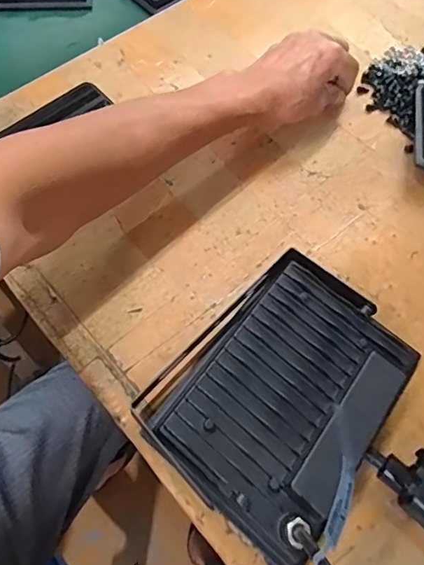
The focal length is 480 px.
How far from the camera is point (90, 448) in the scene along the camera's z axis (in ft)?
1.92

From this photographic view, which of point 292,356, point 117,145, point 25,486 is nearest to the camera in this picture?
point 117,145

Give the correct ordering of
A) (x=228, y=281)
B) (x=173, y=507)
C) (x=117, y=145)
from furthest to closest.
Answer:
(x=173, y=507), (x=228, y=281), (x=117, y=145)

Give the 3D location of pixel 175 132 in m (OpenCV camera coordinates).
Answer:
(-0.027, -0.113, 0.348)

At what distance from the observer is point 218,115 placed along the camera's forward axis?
37.1cm

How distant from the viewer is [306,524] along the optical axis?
325 mm

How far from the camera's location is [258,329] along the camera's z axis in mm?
374

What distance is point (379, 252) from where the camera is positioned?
437 millimetres

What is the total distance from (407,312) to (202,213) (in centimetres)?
19.0

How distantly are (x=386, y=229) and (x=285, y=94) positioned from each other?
152 mm

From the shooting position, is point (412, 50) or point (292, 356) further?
point (412, 50)

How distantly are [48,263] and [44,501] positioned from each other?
291 millimetres

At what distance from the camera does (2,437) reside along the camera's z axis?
53.9 cm

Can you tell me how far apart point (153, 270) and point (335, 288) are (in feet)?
0.48

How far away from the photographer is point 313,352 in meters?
0.37

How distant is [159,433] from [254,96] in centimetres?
27.2

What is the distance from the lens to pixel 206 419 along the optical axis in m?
0.35

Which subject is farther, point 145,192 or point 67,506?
point 67,506

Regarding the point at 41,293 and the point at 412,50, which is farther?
the point at 412,50

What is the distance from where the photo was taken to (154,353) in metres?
0.38

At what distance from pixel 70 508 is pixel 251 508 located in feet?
1.05

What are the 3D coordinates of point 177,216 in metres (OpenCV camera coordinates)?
(-0.031, -0.060, 0.428)

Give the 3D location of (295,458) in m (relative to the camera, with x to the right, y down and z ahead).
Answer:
(0.054, 0.113, 0.347)
